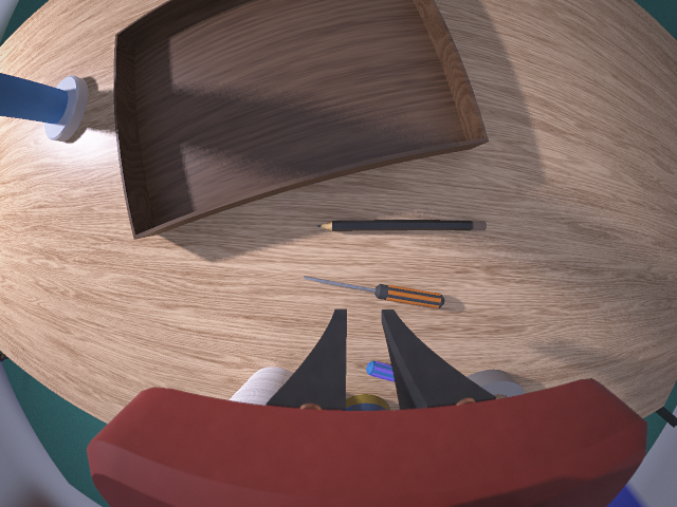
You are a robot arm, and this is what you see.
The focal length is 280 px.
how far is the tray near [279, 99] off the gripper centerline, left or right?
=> Left by 6.8 cm.
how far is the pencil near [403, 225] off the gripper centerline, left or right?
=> Right by 3.6 cm.
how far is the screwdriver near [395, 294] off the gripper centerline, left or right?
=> Right by 3.0 cm.
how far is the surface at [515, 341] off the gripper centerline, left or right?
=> Right by 16.9 cm.
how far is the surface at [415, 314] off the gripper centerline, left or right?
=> Right by 5.2 cm.
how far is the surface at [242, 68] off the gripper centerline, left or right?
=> Left by 10.5 cm.
